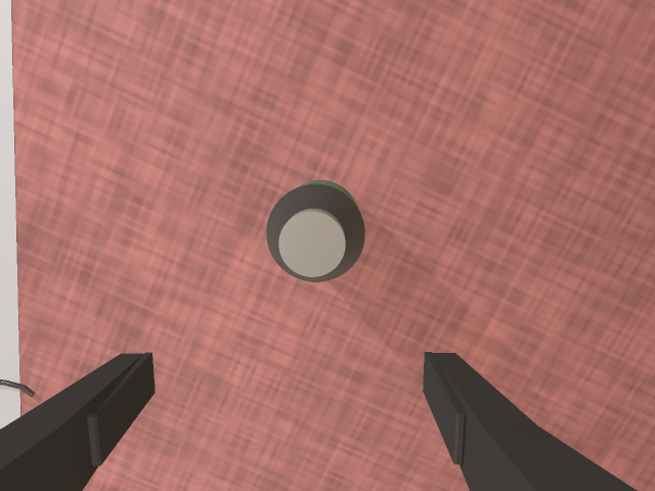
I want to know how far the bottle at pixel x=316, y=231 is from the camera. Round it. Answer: 20 centimetres
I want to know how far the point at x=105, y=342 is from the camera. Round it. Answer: 33 centimetres
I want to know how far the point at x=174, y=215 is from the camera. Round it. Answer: 31 centimetres
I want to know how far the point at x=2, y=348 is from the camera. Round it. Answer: 33 centimetres
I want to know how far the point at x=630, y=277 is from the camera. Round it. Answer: 31 centimetres
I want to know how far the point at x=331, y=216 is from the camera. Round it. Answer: 21 centimetres
